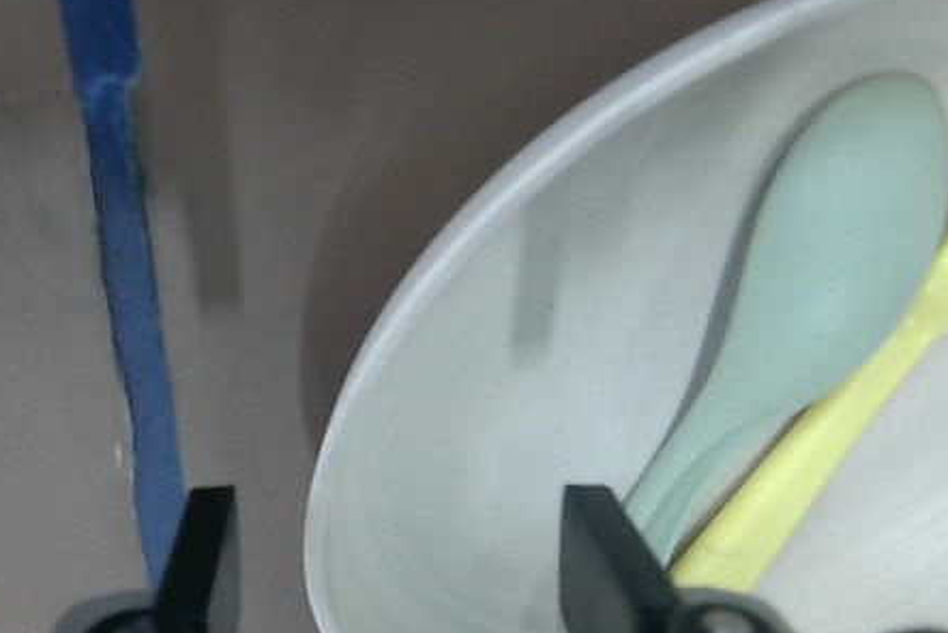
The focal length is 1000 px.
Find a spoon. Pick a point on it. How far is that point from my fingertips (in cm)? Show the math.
Where the fingertips would meet: pixel (403, 536), depth ≈ 15.9 cm
Spoon: pixel (854, 204), depth ≈ 17.4 cm
Ahead = object depth - fingertip depth = 17.4 - 15.9 = 1.5 cm
Right of the fingertips ≈ 8.0 cm
Down from the fingertips ≈ -5.4 cm
Distance = √(ahead² + right² + down²) = √(1.5² + 8.0² + (-5.4)²) = 9.8 cm
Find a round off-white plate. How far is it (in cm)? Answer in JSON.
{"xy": [524, 370], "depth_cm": 19.5}
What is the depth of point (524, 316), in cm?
18.7
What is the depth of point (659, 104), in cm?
16.8
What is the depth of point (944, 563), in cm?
25.1
